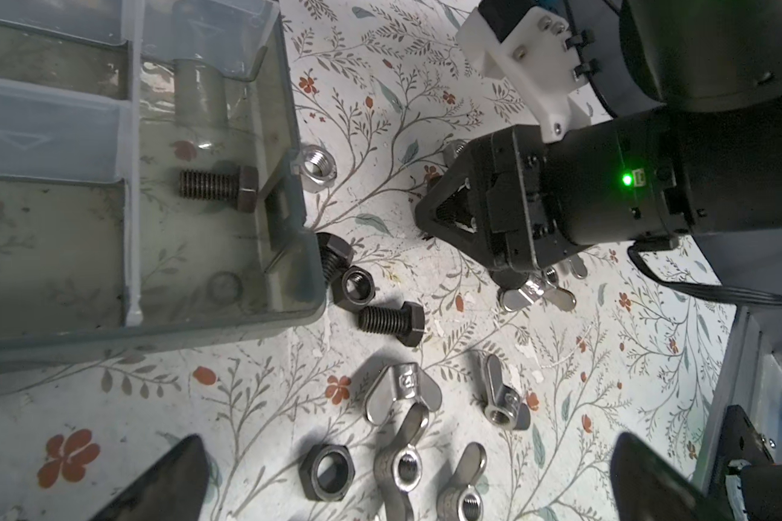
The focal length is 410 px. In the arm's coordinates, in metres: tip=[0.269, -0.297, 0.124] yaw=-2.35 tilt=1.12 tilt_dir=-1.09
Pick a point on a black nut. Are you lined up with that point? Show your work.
Black nut: at (325, 488)
Where the gripper would land if it went straight down: (265, 479)
Error right in the image ≈ 0.027 m
Error up in the image ≈ -0.003 m
Image right, in the arm's axes = (cos(yaw), sin(yaw)) = (cos(-2.35), sin(-2.35)) = (-0.703, -0.711)
Image up, in the arm's axes = (-sin(yaw), cos(yaw)) = (0.711, -0.703)
Move = error right · image right + error up · image up = 0.027 · (-0.703, -0.711) + (-0.003) · (0.711, -0.703) = (-0.021, -0.017) m
Target = tip + move = (0.269, -0.297) + (-0.021, -0.017) = (0.248, -0.314) m
Distance to move = √((-0.021)² + (-0.017)²) = 0.027 m
Lined up (within 0.02 m)? 0.027 ≥ 0.02, so no
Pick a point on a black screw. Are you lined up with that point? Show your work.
Black screw: at (200, 186)
Where the gripper would land if it went straight down: (265, 479)
Error right in the image ≈ -0.055 m
Error up in the image ≈ 0.111 m
Image right, in the arm's axes = (cos(yaw), sin(yaw)) = (cos(-2.35), sin(-2.35)) = (-0.703, -0.711)
Image up, in the arm's axes = (-sin(yaw), cos(yaw)) = (0.711, -0.703)
Move = error right · image right + error up · image up = -0.055 · (-0.703, -0.711) + 0.111 · (0.711, -0.703) = (0.118, -0.039) m
Target = tip + move = (0.269, -0.297) + (0.118, -0.039) = (0.387, -0.336) m
Distance to move = √(0.118² + (-0.039)²) = 0.124 m
Lined up (within 0.02 m)? 0.124 ≥ 0.02, so no
